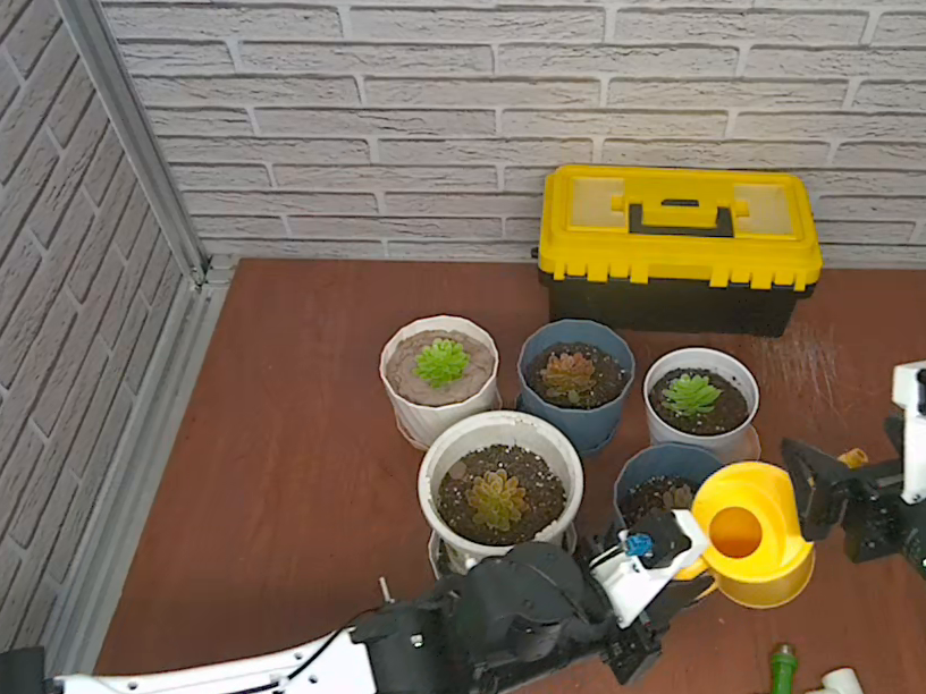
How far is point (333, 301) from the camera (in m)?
1.183
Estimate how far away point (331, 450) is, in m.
1.022
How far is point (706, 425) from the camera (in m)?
0.948
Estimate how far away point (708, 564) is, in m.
0.636
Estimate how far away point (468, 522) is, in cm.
85.7
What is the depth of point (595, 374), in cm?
97.9
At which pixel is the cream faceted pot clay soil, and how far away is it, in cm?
(437, 370), 95.2 cm
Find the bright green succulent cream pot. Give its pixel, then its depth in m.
(443, 362), 0.953 m
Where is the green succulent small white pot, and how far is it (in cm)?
(689, 395), 95.1 cm
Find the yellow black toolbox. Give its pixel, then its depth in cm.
(667, 250), 101.9 cm
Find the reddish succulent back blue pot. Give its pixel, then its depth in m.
(567, 374), 0.966 m
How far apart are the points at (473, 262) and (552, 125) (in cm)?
26.0
